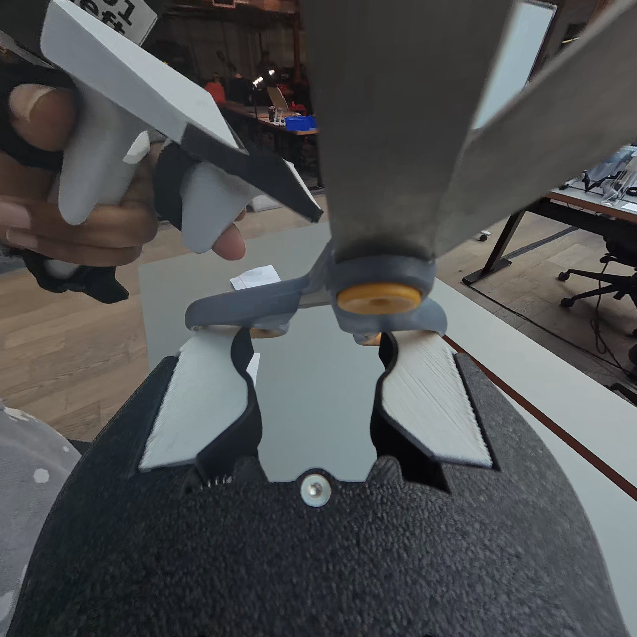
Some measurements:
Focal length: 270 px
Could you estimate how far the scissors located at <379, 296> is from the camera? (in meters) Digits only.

0.062

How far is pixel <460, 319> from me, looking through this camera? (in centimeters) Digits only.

64.6

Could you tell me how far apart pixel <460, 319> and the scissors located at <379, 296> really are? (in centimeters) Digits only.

67.0

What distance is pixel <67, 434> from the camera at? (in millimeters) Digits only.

1190

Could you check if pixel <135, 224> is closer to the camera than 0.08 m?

No

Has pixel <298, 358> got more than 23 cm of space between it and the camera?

Yes

